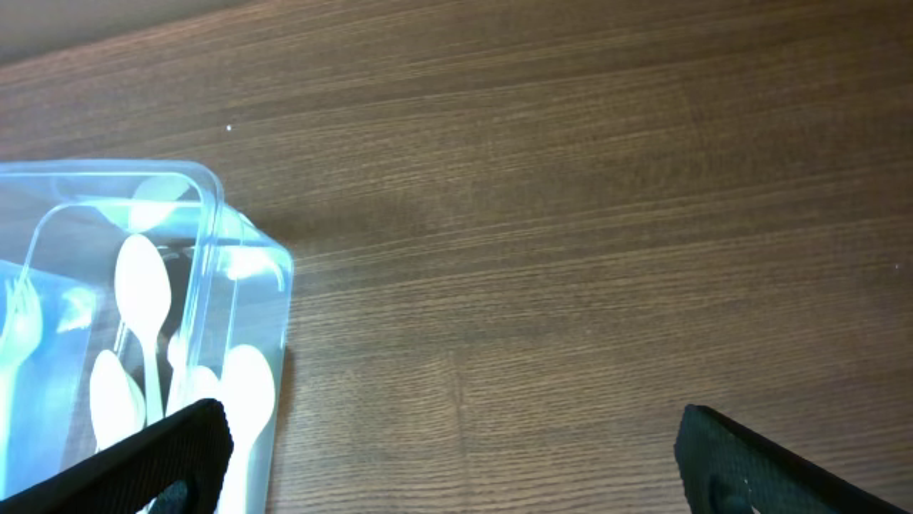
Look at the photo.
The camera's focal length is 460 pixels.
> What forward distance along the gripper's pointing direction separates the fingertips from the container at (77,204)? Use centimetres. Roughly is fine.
About 16 centimetres.
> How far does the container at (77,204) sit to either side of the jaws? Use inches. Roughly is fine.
8 inches to the left.
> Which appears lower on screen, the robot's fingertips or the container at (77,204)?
The robot's fingertips.
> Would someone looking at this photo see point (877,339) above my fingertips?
Yes.
